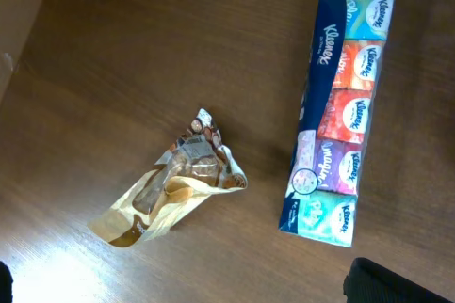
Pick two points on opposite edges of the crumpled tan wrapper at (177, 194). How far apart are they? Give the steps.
True span ≈ 17.3 cm
Endpoints: (128, 246), (225, 146)
Apparent span = √((225 − 128)² + (246 − 146)²) = 139 px
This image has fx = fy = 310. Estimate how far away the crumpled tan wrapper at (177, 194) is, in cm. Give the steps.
Depth = focal length × true span / apparent span = 310 × 17.3 / 139 = 38.6 cm
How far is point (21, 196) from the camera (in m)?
0.52
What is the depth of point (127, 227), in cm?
41.0
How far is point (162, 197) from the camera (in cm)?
38.4
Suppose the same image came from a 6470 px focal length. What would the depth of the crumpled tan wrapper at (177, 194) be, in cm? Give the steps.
Depth = focal length × true span / apparent span = 6470 × 17.3 / 139 = 805.3 cm
